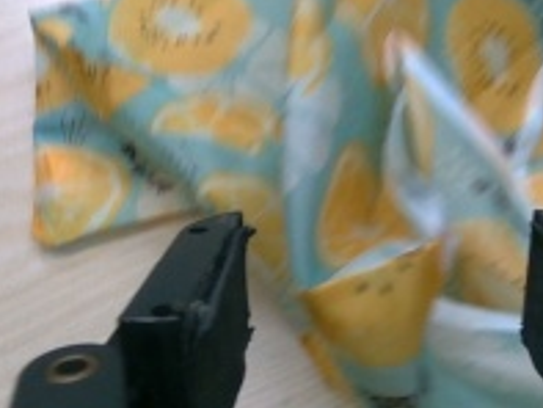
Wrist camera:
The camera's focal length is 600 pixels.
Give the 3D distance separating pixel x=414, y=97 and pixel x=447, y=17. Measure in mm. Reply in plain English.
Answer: About 64 mm apart.
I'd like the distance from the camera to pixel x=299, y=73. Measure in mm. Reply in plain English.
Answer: Estimated at 158 mm.
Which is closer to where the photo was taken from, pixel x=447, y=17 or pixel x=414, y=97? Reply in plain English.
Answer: It looks like pixel x=414, y=97 is nearer.
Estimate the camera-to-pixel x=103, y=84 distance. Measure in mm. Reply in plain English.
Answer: 217 mm from the camera.
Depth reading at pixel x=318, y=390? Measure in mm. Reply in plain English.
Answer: Roughly 165 mm from the viewpoint.
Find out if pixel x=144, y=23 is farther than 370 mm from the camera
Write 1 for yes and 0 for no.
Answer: 0
